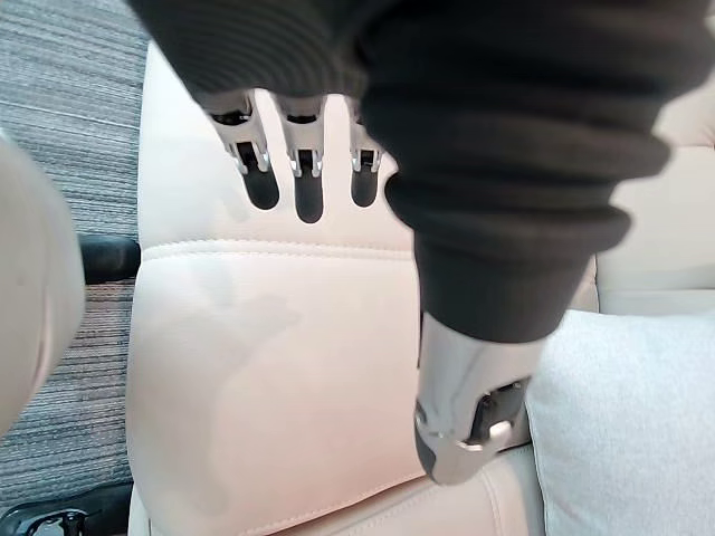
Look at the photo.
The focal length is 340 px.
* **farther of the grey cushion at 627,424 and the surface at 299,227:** The grey cushion at 627,424
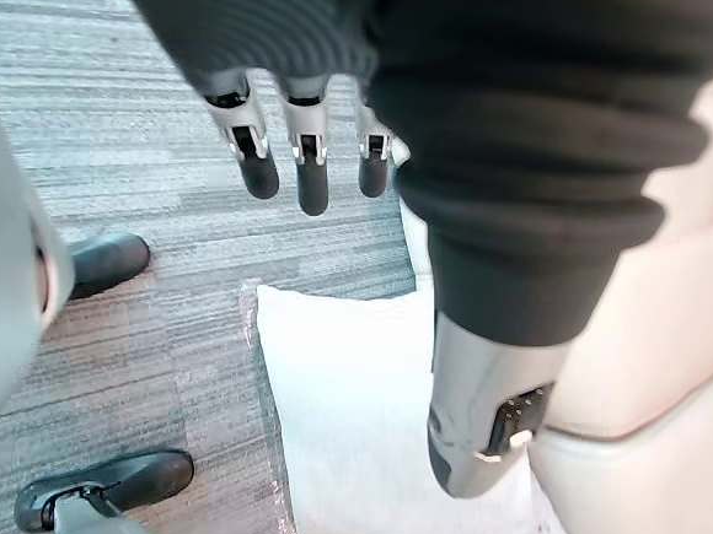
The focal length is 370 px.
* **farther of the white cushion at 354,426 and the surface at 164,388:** The surface at 164,388
